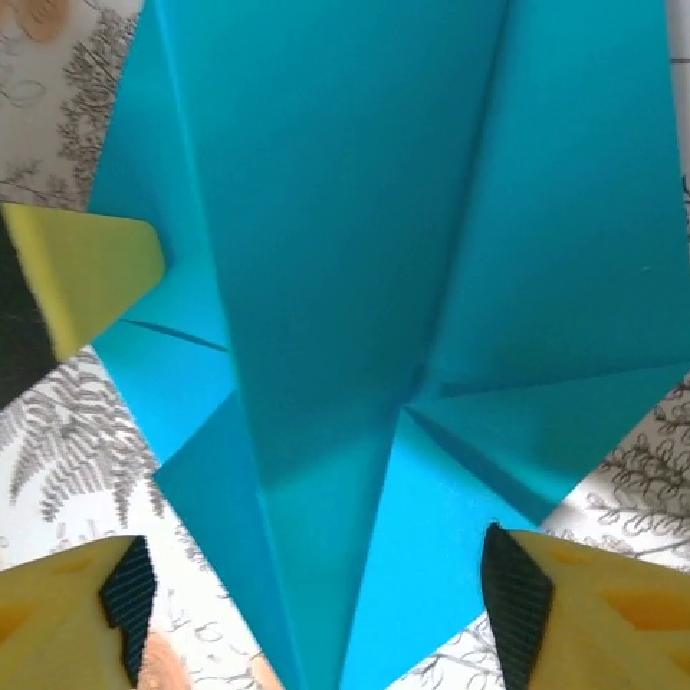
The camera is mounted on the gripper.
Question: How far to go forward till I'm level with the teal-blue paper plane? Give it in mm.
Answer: About 34 millimeters

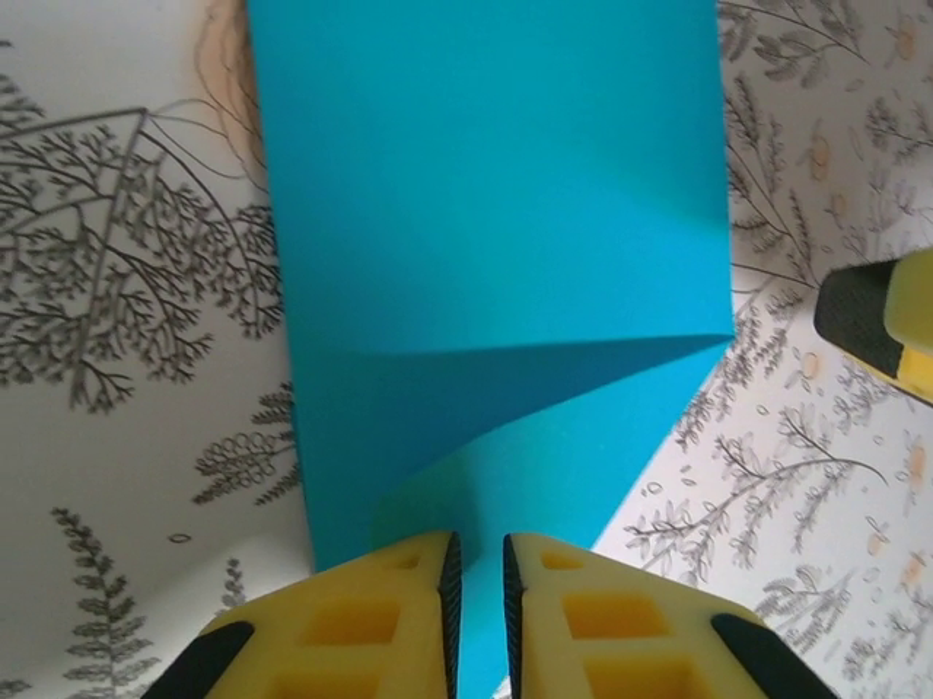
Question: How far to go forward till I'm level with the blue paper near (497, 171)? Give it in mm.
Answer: About 55 millimeters

